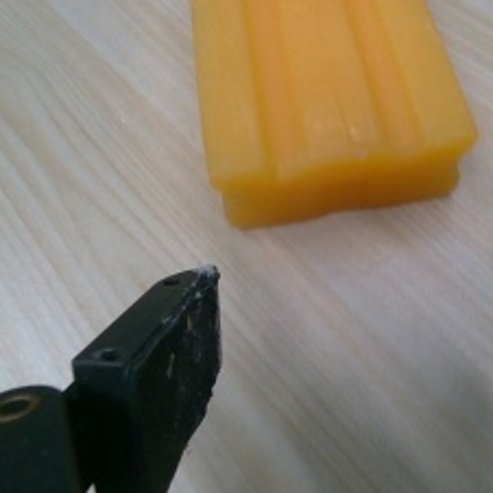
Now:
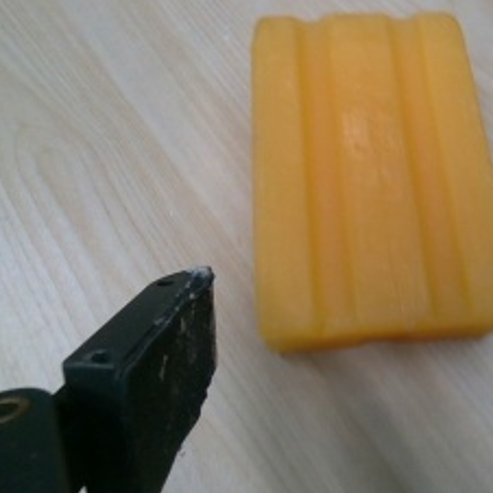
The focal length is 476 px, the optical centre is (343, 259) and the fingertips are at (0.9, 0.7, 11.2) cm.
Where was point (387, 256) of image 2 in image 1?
[333, 99]
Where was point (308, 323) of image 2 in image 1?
[260, 164]
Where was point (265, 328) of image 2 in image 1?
[215, 175]
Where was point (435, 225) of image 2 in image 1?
[380, 72]
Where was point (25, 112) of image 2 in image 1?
out of view
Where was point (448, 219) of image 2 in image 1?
[393, 67]
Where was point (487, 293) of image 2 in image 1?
[438, 122]
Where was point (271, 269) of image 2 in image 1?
[217, 121]
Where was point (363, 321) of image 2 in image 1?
[315, 158]
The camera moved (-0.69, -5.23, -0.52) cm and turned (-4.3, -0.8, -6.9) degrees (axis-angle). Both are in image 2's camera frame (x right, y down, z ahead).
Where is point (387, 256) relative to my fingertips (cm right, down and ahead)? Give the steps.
In image 1: (333, 99)
Lens distortion: small
Corrected for the turn = (333, 99) rotated by (4.3, 0.8, 6.9) degrees = (361, 59)
Shift in y = 59 - 256 = -197 px
Pixels from centre = 59 - 259 = -200 px
Depth = (focal length × move down - pixels from centre × move ahead) / shift = (476 × (-5.23) - (-200) × (-0.52)) / (-197) = (-2489.48 - 104) / (-197) = -2593.48 / (-197) = 13.2 cm
Right of the camera = (x - centre x) × depth / focal length = (387 - 343) × 13.2 / 476 = 1.2 cm
Down from the camera = (y - centre y) × depth / focal length = (256 - 259) × 13.2 / 476 = -0.1 cm
Offset = (right, down, depth) - fingertips = (1.2, -0.1, 13.2) - (0.9, 0.7, 11.2) = (0.3, -0.8, 2.0) cm
Would the fingertips close on that exact spot? no
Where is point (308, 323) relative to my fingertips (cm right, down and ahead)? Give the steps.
In image 1: (260, 164)
Lens distortion: small
Corrected for the turn = (260, 164) rotated by (4.3, 0.8, 6.9) degrees = (280, 117)
Shift in y = 117 - 323 = -206 px
Pixels from centre = 117 - 259 = -142 px
Depth = (focal length × move down - pixels from centre × move ahead) / shift = (476 × (-5.23) - (-142) × (-0.52)) / (-206) = (-2489.48 - 73.84) / (-206) = -2563.32 / (-206) = 12.4 cm
Right of the camera = (x - centre x) × depth / focal length = (308 - 343) × 12.4 / 476 = -0.9 cm
Down from the camera = (y - centre y) × depth / focal length = (323 - 259) × 12.4 / 476 = 1.7 cm
Offset = (right, down, depth) - fingertips = (-0.9, 1.7, 12.4) - (0.9, 0.7, 11.2) = (-1.8, 1.0, 1.2) cm
Would the fingertips close on that exact spot? maybe
